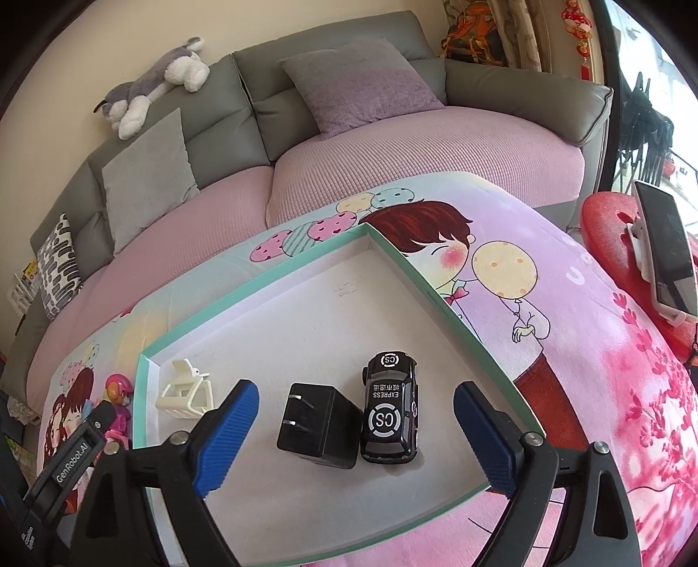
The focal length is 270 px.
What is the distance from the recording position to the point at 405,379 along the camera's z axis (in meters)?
0.151

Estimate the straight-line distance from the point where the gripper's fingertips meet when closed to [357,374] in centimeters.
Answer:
5.9

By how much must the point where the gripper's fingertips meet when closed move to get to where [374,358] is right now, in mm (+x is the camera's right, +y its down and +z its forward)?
(12, -4, 44)

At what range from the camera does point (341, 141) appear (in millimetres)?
566

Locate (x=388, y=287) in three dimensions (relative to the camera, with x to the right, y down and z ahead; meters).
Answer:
(0.030, -0.018, 0.230)

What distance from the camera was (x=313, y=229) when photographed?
1.070ft

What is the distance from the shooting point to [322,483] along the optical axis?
0.473 feet

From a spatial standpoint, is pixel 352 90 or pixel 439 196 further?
pixel 352 90

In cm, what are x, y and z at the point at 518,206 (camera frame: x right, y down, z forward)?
(19.5, -12.1, 25.9)

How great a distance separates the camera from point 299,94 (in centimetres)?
67.3

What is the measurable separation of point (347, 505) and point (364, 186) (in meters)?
0.428

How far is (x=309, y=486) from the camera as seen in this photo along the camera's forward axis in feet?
0.473

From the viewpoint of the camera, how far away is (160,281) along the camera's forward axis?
16.07 inches

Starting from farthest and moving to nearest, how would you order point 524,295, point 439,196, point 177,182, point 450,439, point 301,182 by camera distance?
point 177,182
point 301,182
point 439,196
point 524,295
point 450,439

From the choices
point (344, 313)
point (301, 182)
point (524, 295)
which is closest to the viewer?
point (524, 295)

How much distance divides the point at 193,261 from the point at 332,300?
13.12 inches

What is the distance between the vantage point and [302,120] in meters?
0.698

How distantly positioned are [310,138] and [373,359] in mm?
840

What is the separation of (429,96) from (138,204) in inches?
39.01

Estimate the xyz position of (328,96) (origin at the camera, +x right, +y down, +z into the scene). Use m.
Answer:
(-0.074, -0.609, 0.594)

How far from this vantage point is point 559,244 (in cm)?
20.3

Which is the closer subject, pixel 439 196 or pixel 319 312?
pixel 319 312

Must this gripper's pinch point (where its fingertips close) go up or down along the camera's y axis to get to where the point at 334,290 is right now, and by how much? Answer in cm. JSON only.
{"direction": "up", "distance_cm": 5.3}

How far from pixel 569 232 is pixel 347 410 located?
2.704ft

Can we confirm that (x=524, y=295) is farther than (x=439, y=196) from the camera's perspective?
No

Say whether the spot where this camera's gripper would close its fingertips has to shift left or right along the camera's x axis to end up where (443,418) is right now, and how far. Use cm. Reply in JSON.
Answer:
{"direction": "right", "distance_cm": 5.5}

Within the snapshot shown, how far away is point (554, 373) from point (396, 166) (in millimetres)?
408
